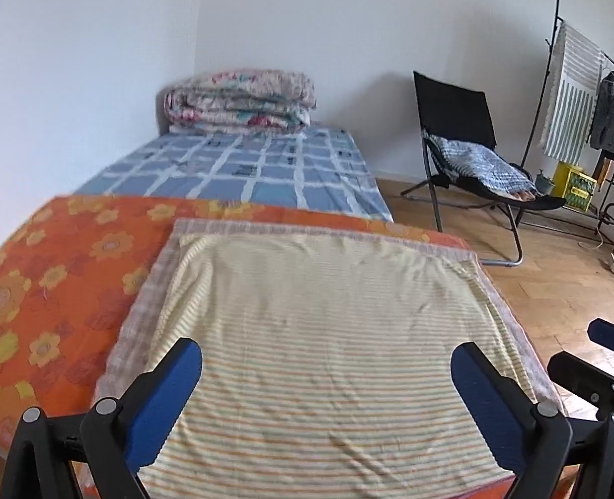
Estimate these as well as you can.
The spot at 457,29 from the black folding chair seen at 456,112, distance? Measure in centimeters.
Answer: Around 62.7 cm
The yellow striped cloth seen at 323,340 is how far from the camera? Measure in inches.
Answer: Around 15.3 in
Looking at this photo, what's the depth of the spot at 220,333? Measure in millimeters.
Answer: Around 374 mm
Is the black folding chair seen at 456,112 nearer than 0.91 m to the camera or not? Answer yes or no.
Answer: No
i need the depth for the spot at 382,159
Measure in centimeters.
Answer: Around 188.8 cm
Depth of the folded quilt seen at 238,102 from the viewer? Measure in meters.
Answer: Around 1.299 m
